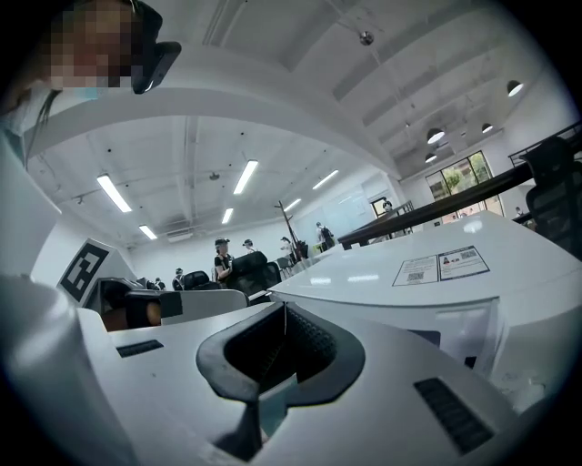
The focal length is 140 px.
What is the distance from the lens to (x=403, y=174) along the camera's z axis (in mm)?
3774

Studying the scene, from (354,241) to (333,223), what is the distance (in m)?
4.079

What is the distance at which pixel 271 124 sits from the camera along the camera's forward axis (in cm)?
105.3

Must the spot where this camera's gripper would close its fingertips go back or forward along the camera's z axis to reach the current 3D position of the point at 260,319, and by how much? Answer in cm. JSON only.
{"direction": "back", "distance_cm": 2.7}

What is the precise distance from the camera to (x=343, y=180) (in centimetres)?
458.0

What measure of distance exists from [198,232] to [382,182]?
6.618m

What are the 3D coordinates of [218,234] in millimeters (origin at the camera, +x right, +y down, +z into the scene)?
(-2735, 87, 4956)

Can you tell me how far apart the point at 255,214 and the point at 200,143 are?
339.5cm

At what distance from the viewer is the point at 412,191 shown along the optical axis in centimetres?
374.7

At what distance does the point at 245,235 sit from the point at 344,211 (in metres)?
3.669

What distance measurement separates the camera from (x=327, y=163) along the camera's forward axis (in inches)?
166.87

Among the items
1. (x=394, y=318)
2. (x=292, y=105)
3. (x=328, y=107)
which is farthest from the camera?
(x=328, y=107)

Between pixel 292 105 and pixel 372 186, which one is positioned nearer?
pixel 292 105

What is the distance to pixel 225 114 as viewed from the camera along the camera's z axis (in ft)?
2.597

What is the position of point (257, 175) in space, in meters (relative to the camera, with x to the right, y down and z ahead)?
(-0.918, -1.637, 3.736)

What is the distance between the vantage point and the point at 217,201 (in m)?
4.156

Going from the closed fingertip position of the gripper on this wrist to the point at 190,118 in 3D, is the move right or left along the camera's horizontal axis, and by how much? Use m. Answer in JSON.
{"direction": "left", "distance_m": 1.535}

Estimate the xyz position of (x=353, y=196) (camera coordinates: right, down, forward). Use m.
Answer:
(2.169, -1.229, 4.376)

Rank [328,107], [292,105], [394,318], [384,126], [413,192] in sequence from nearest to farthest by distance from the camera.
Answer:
[394,318], [292,105], [328,107], [384,126], [413,192]

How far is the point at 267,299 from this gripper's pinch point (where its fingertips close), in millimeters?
202

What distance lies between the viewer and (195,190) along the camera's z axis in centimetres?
323.8

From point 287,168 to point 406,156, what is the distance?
13.627ft

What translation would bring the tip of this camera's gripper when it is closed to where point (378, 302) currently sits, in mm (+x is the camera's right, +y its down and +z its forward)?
(92, 14, 3)

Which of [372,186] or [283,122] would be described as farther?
[372,186]

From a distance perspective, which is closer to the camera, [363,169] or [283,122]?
[283,122]

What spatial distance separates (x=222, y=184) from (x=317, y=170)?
309.9 centimetres

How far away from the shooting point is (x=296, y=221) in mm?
5231
